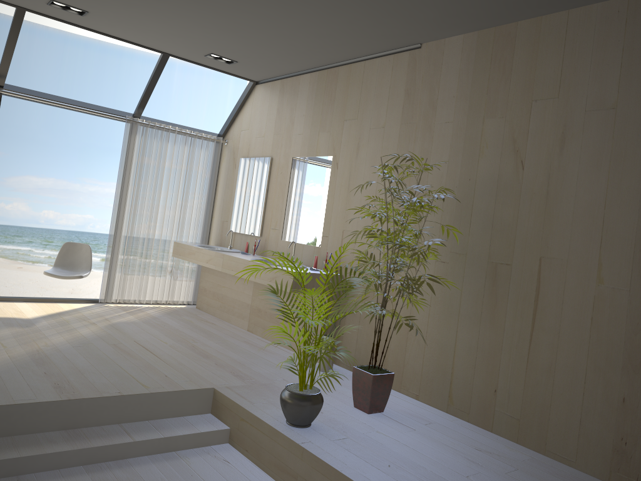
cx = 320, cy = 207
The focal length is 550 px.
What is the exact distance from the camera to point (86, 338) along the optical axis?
15.0 feet

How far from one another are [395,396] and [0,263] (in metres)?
13.7

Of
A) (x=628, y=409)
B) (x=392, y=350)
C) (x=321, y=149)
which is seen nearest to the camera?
(x=628, y=409)

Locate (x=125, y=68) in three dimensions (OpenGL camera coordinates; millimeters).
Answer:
(-5573, 3961, -15837)

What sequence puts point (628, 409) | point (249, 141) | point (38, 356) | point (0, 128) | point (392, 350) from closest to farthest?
point (628, 409)
point (38, 356)
point (392, 350)
point (249, 141)
point (0, 128)

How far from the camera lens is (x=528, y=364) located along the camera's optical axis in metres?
3.45

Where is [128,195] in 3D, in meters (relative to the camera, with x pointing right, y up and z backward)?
(-2.16, 0.13, -6.22)

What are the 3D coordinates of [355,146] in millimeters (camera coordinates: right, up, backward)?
(318, 548, -4983)

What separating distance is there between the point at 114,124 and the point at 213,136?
399 inches

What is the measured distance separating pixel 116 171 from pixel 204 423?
13.5 m

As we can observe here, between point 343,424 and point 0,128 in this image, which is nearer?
point 343,424

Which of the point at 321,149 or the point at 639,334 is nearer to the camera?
the point at 639,334

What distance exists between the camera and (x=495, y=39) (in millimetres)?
3951

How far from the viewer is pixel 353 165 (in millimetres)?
4969

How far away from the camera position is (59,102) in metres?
5.79

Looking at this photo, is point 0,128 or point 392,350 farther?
point 0,128

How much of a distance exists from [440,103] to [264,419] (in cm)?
261

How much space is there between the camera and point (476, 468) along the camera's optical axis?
116 inches

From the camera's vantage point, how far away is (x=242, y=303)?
588 centimetres

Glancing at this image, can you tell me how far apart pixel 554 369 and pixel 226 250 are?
3798 millimetres

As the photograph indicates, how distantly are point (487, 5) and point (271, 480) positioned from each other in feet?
10.5

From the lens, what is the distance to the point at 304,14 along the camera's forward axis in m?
4.23

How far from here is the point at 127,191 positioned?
20.2 feet
